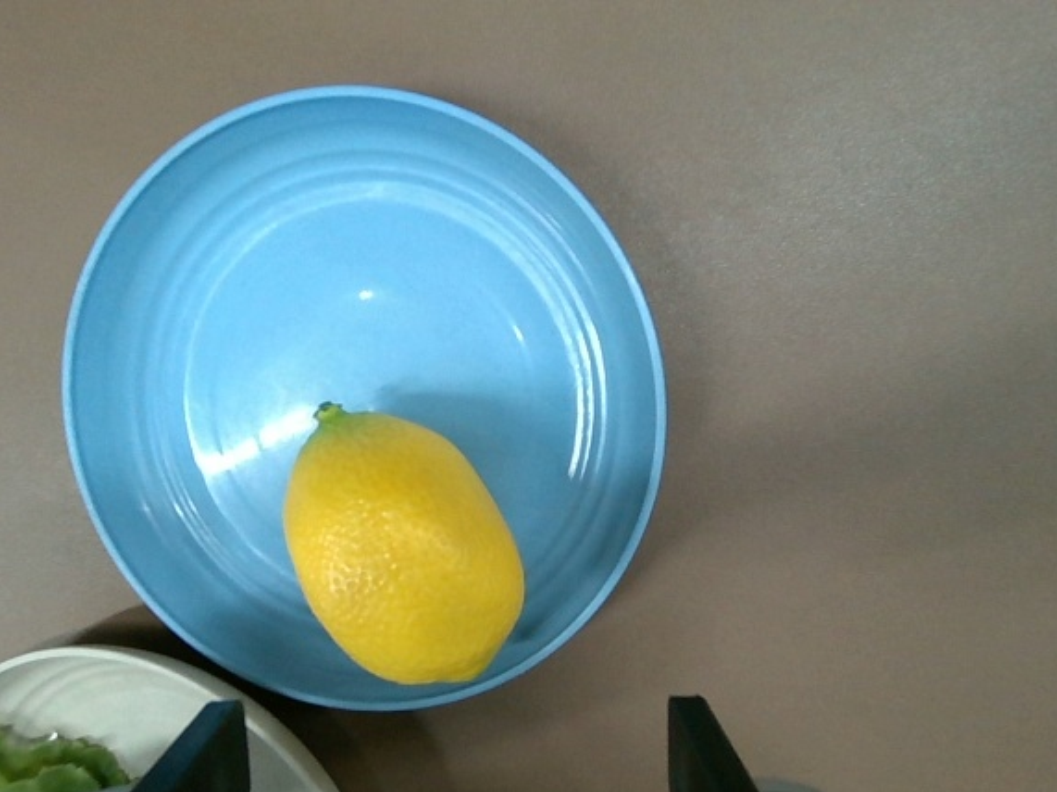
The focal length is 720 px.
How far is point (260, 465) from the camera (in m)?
0.25
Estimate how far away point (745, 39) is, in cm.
21.6
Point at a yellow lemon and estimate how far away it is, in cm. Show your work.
Position in the image: (404, 544)
Opposite edges: (284, 513), (525, 593)
Span in pixels = √((525 − 284)² + (593 − 513)²) = 254 px
True span ≈ 7.3 cm
Distance = focal length × true span ÷ span in pixels = 720 × 7.3 ÷ 254 = 20.7 cm
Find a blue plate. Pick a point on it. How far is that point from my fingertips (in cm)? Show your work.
Where the fingertips would meet: at (458, 707), depth ≈ 16.4 cm
Blue plate: at (374, 222), depth ≈ 23.3 cm
Ahead = object depth − fingertip depth = 23.3 − 16.4 = 6.9 cm
Right of the fingertips ≈ -3.2 cm
Down from the fingertips ≈ -13.3 cm
Distance = √(ahead² + right² + down²) = √(6.9² + (-3.2)² + (-13.3)²) = 15.3 cm
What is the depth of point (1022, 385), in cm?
22.0
